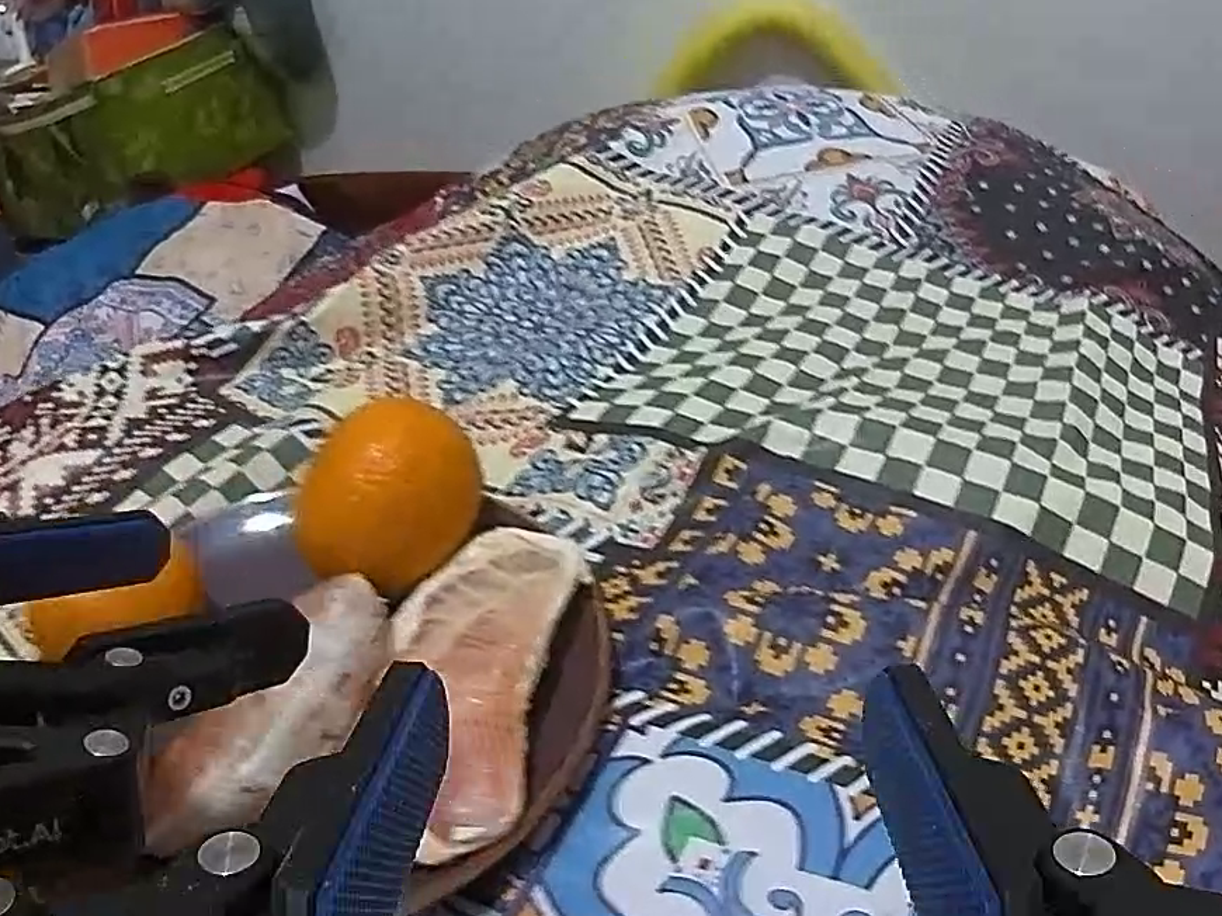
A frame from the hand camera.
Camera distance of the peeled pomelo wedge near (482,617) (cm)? 23.7
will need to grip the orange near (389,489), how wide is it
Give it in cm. 6.3
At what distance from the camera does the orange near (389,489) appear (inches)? 9.8
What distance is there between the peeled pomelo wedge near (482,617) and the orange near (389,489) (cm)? 4.8
